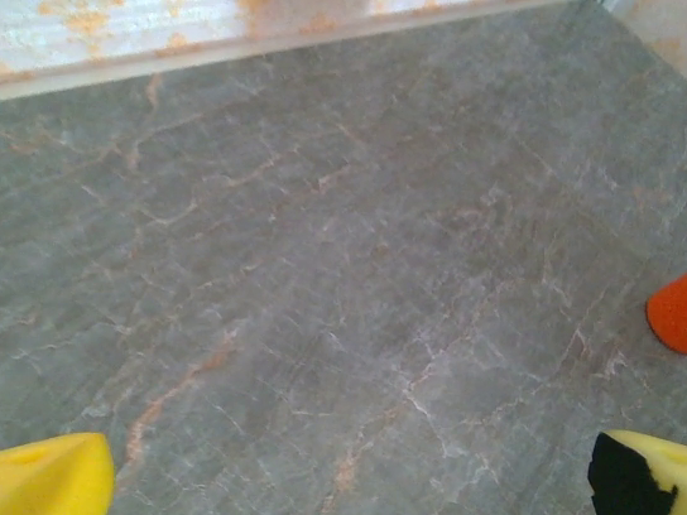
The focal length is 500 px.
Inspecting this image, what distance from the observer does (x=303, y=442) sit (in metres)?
0.274

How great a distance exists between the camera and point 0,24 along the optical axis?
364mm

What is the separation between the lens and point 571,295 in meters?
0.367

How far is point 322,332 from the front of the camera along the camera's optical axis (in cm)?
31.3

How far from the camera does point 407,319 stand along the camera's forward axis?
330 mm

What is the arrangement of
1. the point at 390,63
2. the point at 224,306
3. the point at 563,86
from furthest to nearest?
the point at 563,86 → the point at 390,63 → the point at 224,306

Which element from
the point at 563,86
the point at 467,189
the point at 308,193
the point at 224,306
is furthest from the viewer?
the point at 563,86

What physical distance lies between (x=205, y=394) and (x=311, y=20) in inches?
15.22

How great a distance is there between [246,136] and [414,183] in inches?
5.41

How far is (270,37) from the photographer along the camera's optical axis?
0.475 meters

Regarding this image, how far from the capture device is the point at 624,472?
0.082 m

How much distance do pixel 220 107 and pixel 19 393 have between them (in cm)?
25.1

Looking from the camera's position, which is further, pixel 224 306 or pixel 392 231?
pixel 392 231

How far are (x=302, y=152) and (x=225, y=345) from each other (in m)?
0.171

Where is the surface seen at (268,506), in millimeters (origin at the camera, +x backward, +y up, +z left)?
(-253, -130, 39)

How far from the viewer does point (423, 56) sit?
0.496 m

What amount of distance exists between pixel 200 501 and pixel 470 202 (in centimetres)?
28.6

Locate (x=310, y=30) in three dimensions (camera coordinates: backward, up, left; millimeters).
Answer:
(-491, 221, 33)

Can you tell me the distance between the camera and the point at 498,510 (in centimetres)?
27.4

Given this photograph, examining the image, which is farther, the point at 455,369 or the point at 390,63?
the point at 390,63

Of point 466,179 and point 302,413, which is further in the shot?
point 466,179

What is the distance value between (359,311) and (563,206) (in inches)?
8.33

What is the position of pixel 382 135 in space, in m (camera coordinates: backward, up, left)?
(-0.421, 0.102, -0.032)
